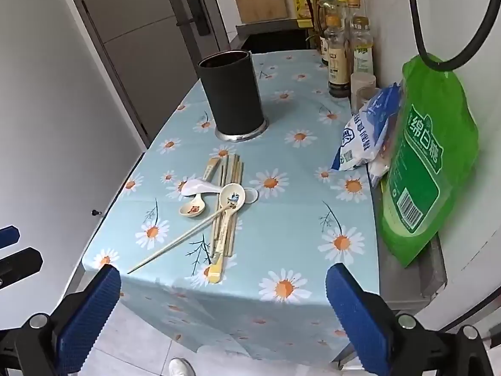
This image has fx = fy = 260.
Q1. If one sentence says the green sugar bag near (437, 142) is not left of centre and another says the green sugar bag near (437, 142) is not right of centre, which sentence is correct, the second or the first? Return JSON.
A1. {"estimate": "the first"}

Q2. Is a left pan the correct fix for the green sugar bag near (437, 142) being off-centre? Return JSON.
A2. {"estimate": "no"}

